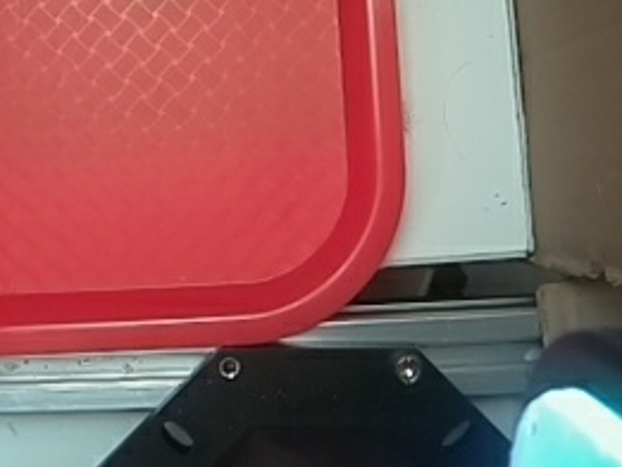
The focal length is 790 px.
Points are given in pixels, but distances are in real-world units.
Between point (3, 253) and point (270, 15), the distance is 13.0 cm.
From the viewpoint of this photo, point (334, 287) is 27.8 cm away.
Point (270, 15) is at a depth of 28.0 cm.
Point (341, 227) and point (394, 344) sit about 4.5 cm from each other.
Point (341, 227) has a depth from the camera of 28.5 cm.
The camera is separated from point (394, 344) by 29.1 cm.
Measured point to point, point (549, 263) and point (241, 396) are 11.6 cm apart.
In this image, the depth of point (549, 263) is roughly 28.9 cm.
